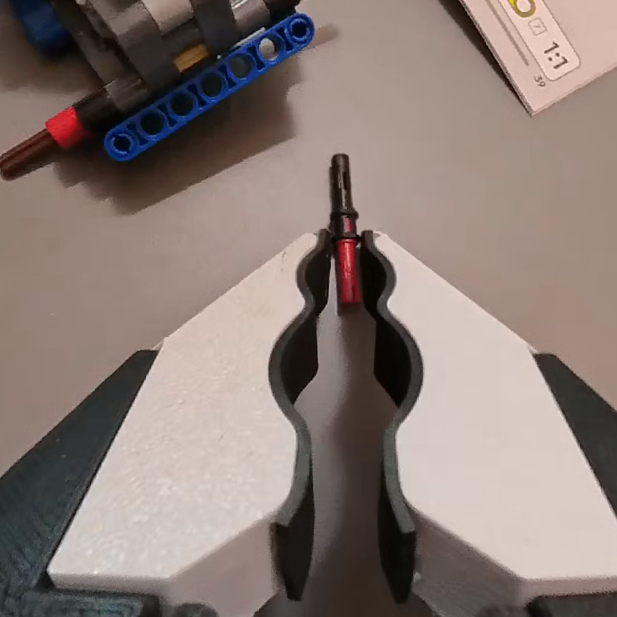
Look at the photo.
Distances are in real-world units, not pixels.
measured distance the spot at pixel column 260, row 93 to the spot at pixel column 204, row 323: 0.09 meters.
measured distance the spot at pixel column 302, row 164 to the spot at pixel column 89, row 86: 0.06 meters.
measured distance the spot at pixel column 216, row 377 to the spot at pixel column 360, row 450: 0.06 meters.
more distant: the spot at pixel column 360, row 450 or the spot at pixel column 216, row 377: The spot at pixel column 360, row 450.
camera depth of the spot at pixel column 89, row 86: 0.16 meters.
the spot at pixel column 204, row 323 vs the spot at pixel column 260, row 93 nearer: The spot at pixel column 204, row 323.
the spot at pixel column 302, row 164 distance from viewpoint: 0.16 meters.
